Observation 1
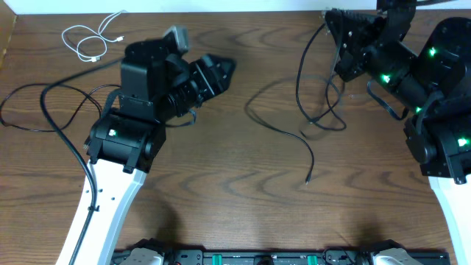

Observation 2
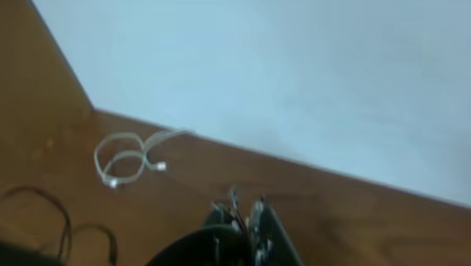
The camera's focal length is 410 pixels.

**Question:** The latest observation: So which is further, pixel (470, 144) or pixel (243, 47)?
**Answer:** pixel (243, 47)

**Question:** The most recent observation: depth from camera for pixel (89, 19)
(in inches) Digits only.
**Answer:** 32.6

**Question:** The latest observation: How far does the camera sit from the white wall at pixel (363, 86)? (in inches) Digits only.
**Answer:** 22.0

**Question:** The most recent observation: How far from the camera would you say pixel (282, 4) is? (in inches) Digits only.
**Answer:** 21.3

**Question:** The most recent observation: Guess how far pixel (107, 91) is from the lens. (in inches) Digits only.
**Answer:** 39.1

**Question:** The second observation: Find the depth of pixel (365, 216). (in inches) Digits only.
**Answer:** 25.0

